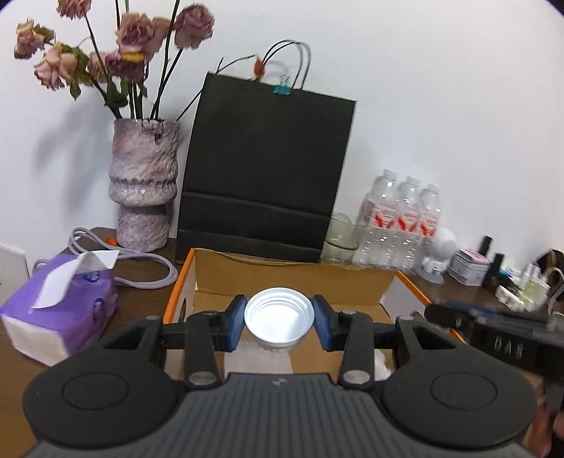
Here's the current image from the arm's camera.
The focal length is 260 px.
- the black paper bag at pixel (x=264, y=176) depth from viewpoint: 16.3 in
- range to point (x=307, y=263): 14.8 in
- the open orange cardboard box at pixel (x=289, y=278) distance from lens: 15.0 in
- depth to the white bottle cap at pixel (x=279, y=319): 5.1 in
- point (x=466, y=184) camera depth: 22.2 in
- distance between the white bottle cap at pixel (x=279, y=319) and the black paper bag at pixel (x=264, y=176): 12.5 in
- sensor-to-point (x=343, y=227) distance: 21.1 in
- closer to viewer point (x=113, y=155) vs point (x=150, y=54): point (x=150, y=54)
